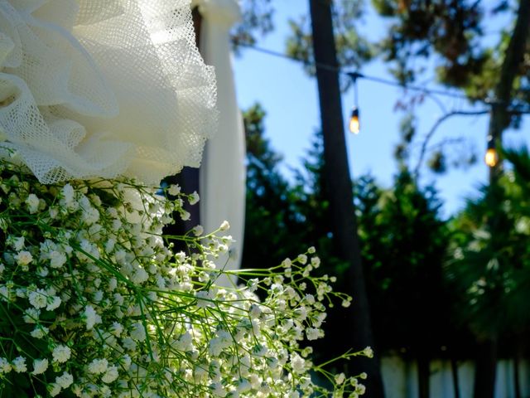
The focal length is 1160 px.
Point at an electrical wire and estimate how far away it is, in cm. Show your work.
Position in the image: (356, 75)
Edge pixels: (232, 40), (490, 102)
Apparent size = sqrt((490 - 232)^2 + (102 - 40)^2) = 265 px
Real size ≈ 103.0 cm
Depth = focal length * real size / apparent size = 1160 * 103.0 / 265 = 450.9 cm
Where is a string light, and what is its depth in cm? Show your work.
Position in the image: (355, 109)
Edge pixels: (354, 72), (354, 133)
Apparent size = 133 - 72 = 61 px
Real size ≈ 24.5 cm
Depth = focal length * real size / apparent size = 1160 * 24.5 / 61 = 465.9 cm
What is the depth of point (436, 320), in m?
6.259
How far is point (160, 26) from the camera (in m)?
2.278
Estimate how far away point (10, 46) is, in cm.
216.0
